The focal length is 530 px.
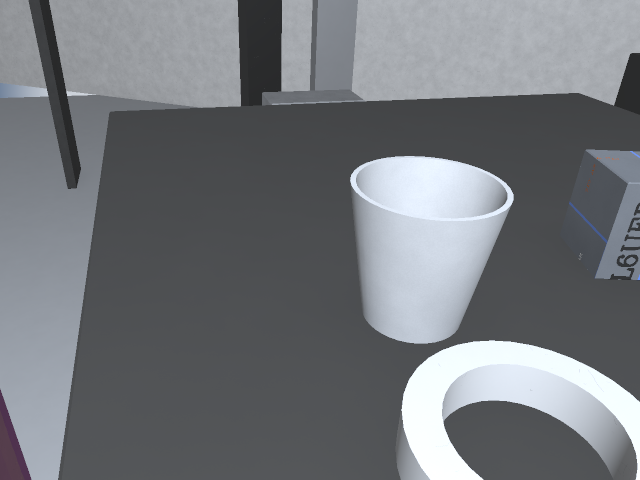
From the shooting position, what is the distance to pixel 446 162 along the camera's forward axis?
317mm

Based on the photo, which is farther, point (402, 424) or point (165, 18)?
point (165, 18)

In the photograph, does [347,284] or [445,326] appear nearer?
[445,326]

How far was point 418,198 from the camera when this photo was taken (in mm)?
328

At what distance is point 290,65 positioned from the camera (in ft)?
12.25

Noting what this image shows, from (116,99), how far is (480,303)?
4.36 m

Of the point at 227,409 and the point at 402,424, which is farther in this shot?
the point at 227,409

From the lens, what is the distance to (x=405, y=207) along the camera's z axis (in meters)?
0.33

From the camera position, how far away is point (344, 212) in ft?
1.45

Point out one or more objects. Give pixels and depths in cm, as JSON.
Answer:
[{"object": "cup", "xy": [422, 252], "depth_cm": 26.0}]

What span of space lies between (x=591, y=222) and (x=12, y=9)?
4.89 metres

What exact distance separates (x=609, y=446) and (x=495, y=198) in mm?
132

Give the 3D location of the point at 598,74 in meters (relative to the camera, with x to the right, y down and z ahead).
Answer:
(1.699, -1.010, 3.241)

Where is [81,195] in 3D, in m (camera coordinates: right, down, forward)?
(-1.184, -0.221, 2.638)

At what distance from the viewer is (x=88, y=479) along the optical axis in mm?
217

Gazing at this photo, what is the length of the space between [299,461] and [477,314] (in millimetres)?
152

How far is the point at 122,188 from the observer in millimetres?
466

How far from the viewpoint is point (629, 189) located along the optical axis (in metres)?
0.33
